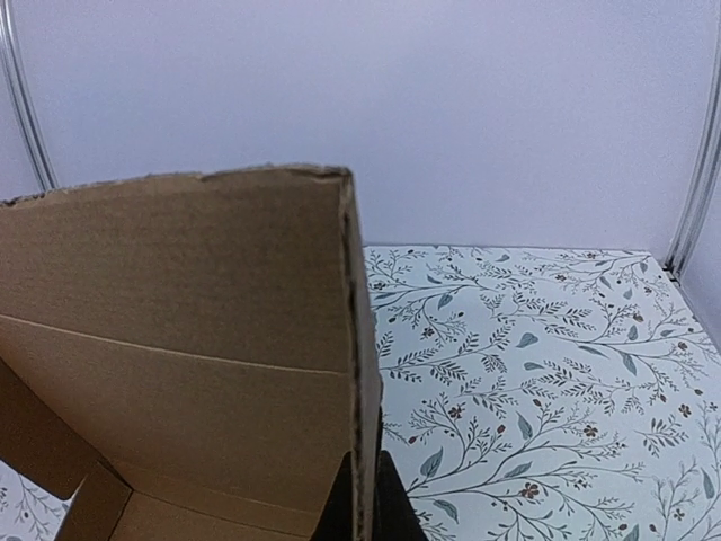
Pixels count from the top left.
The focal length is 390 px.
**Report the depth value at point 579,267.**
Roughly 20.1 in.

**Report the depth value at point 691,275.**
Roughly 18.9 in.

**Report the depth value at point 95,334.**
Roughly 4.3 in.

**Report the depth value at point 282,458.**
Roughly 5.9 in.

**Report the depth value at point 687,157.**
Roughly 16.9 in.

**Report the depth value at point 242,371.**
Roughly 4.0 in.

